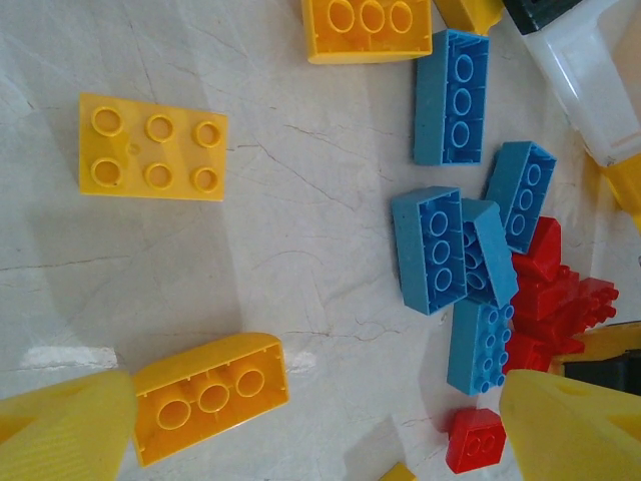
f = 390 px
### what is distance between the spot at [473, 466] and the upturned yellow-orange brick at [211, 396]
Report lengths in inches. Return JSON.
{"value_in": 8}

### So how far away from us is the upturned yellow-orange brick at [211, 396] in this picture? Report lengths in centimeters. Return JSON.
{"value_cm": 16}

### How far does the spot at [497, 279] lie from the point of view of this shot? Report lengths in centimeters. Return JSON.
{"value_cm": 22}

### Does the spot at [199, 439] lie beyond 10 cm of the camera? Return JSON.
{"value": true}

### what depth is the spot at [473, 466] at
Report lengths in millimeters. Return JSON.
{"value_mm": 262}

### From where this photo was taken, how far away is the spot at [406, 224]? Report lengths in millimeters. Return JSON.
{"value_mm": 204}

